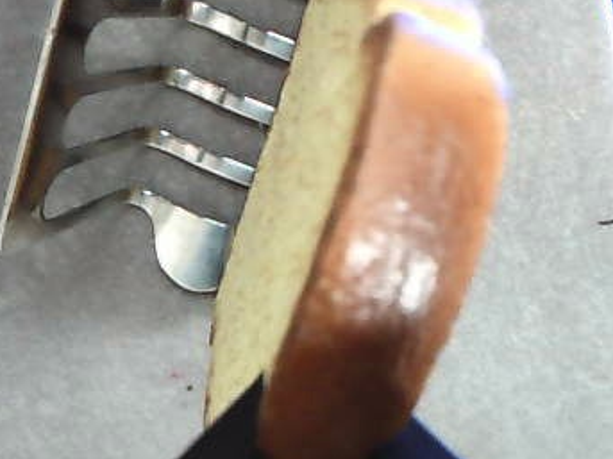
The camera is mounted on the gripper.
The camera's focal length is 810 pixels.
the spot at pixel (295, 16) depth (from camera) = 22 cm
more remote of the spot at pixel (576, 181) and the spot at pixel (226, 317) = the spot at pixel (576, 181)
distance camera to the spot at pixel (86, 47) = 23 cm
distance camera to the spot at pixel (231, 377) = 14 cm
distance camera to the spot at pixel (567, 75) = 22 cm
